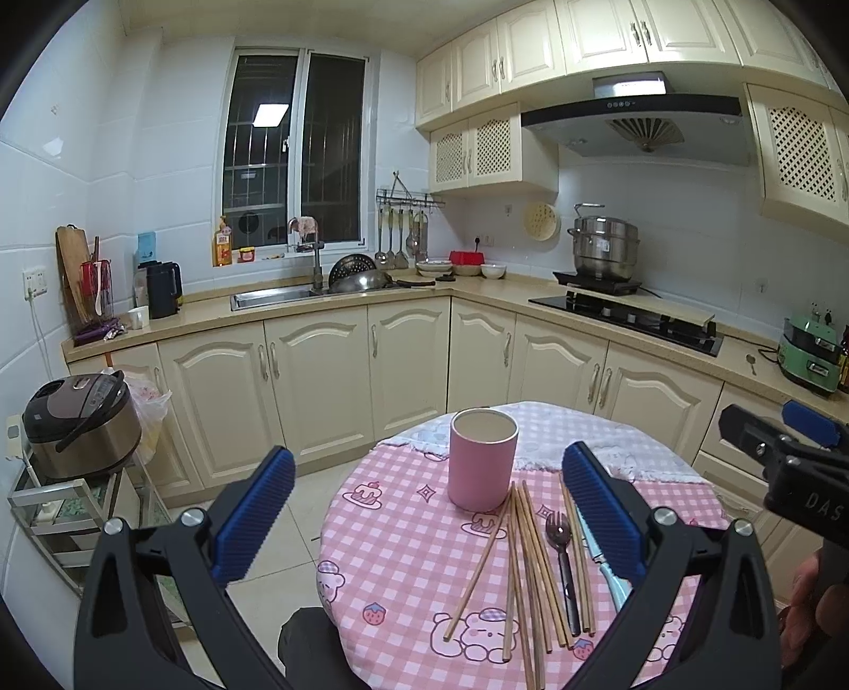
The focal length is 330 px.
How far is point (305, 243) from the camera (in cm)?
150.7
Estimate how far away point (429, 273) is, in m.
1.93
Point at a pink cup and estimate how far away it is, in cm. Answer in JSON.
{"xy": [493, 454], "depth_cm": 34.7}
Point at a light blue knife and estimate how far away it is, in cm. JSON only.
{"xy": [620, 588], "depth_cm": 23.7}
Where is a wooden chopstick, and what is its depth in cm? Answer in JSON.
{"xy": [476, 576], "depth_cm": 28.2}
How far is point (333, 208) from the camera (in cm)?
174.5
